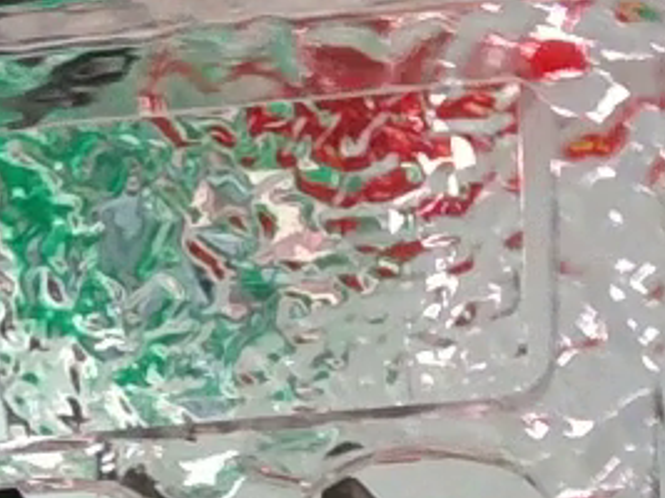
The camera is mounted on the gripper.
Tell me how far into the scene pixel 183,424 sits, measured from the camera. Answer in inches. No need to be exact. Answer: 5
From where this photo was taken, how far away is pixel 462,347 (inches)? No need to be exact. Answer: 5
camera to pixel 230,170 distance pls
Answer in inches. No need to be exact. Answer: 5
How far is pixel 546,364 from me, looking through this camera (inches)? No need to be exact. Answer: 5
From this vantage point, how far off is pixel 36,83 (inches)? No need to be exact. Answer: 4
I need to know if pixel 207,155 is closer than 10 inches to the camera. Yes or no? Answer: yes
